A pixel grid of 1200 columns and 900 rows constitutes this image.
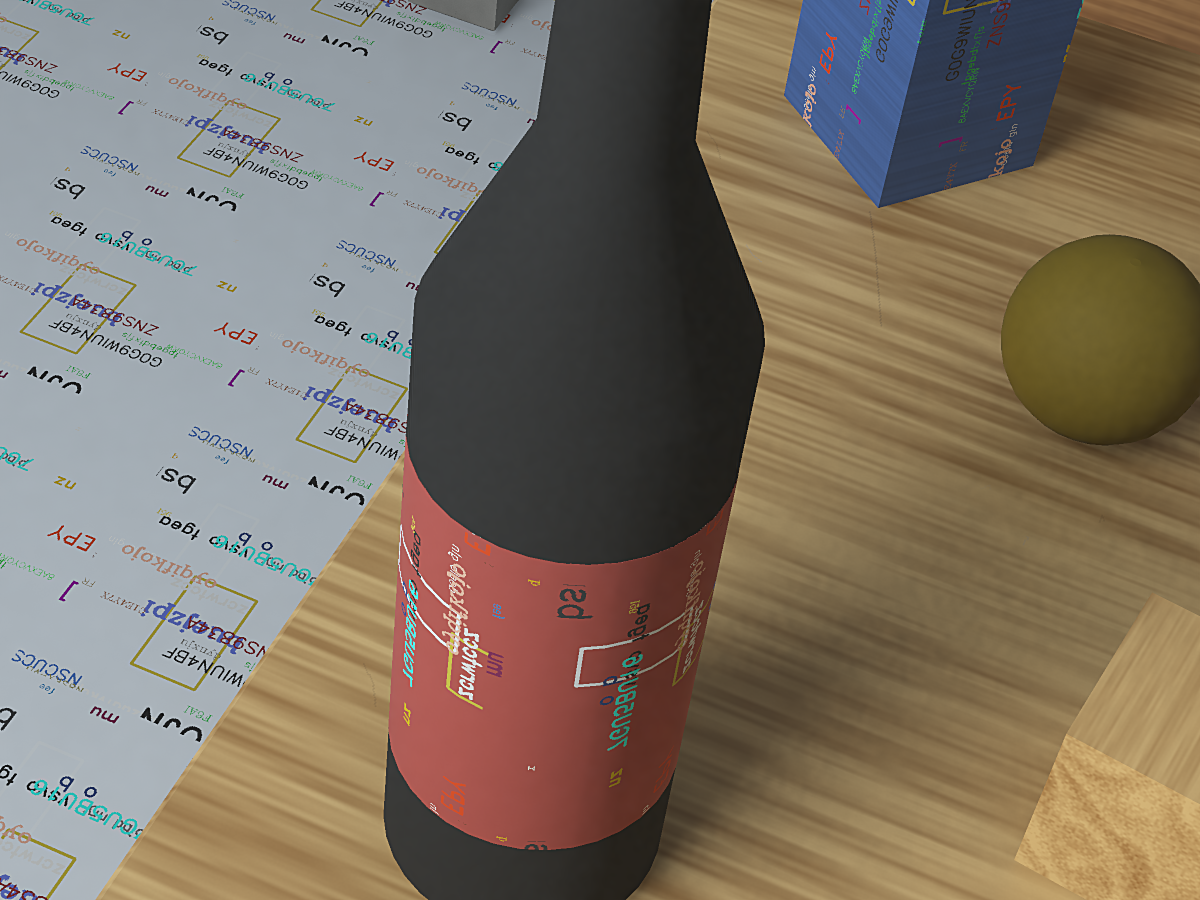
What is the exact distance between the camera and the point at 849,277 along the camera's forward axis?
0.80m

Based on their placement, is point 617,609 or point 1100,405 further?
point 1100,405

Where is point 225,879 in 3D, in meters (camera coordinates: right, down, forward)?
(-0.098, 0.113, 0.614)

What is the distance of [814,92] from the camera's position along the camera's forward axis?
84.5cm

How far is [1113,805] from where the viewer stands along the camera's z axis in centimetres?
60.8

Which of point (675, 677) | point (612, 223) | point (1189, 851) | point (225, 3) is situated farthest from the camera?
point (225, 3)

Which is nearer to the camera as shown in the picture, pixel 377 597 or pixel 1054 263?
pixel 377 597

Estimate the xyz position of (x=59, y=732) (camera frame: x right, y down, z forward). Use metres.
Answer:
(-0.323, 0.169, 1.401)

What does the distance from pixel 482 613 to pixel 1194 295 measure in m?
0.30

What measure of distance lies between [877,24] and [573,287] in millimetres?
363

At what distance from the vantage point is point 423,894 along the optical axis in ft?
2.02

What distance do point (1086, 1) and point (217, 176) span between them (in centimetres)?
83.0

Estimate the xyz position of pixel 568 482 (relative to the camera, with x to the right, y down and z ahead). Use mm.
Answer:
(-7, 7, 484)

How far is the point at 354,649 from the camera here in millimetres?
671

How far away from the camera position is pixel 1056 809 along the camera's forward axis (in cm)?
62.2

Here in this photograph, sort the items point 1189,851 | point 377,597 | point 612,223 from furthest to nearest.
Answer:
point 377,597
point 1189,851
point 612,223

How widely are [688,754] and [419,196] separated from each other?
3.785ft

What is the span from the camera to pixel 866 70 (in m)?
0.81

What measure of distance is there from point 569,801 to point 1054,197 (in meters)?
0.37

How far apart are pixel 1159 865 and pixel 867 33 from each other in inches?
12.56

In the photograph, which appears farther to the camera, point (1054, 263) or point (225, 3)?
point (225, 3)

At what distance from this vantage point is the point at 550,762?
556 mm

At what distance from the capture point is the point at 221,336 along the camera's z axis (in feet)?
5.39
